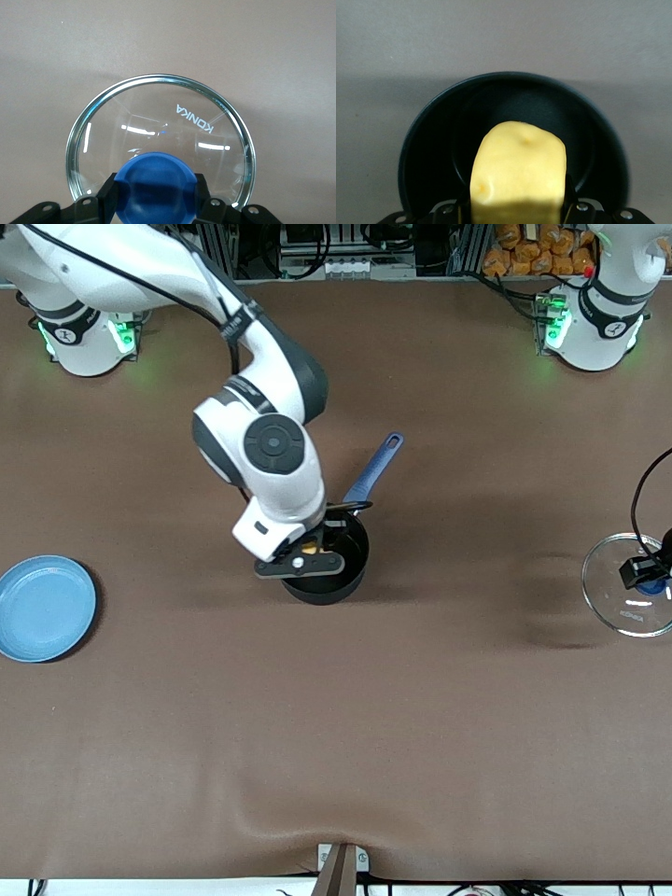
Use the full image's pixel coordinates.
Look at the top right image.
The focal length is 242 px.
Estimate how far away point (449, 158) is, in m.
0.249
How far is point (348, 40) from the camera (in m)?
0.251
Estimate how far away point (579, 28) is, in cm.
24.2
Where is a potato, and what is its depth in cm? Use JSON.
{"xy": [519, 185], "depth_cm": 11.9}
